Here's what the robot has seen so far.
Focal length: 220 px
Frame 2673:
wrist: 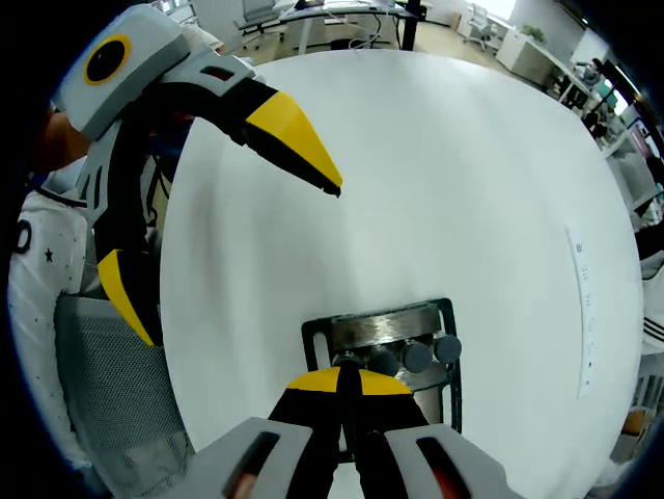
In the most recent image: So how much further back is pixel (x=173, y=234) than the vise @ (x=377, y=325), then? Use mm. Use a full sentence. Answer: Measured from the camera, pixel (x=173, y=234) sits behind the vise @ (x=377, y=325) by 70 mm.
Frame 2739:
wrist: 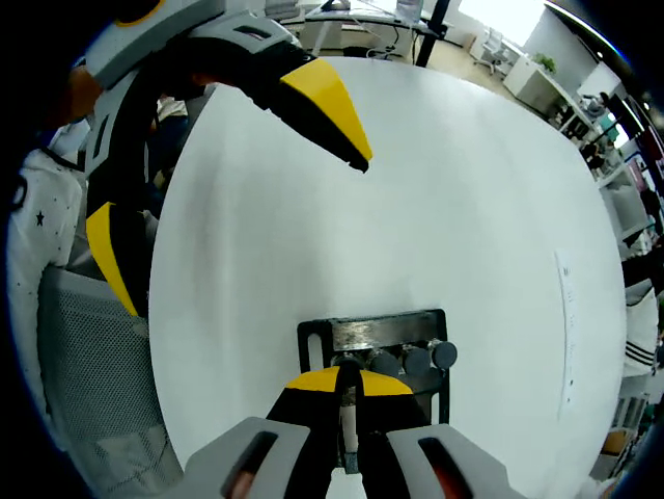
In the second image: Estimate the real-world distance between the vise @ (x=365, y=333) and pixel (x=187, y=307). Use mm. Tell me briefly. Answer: Going straight from the vise @ (x=365, y=333) to pixel (x=187, y=307) covers 180 mm.
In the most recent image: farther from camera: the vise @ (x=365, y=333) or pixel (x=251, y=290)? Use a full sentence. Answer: Of the vise @ (x=365, y=333) and pixel (x=251, y=290), the more distant from the viewpoint is pixel (x=251, y=290).
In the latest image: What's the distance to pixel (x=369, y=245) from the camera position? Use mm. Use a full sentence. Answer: Relative to the camera, pixel (x=369, y=245) sits at a depth of 211 mm.
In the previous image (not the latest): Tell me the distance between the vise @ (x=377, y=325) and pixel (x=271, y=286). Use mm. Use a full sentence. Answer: A straight line from the vise @ (x=377, y=325) to pixel (x=271, y=286) would be 108 mm long.
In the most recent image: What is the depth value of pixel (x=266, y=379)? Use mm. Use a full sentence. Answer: From where the picture was taken, pixel (x=266, y=379) is about 173 mm away.
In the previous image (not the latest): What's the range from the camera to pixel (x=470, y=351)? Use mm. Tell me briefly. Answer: Judging by eye, pixel (x=470, y=351) is 179 mm from the camera.
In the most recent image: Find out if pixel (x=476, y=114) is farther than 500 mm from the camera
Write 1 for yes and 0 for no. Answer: 0
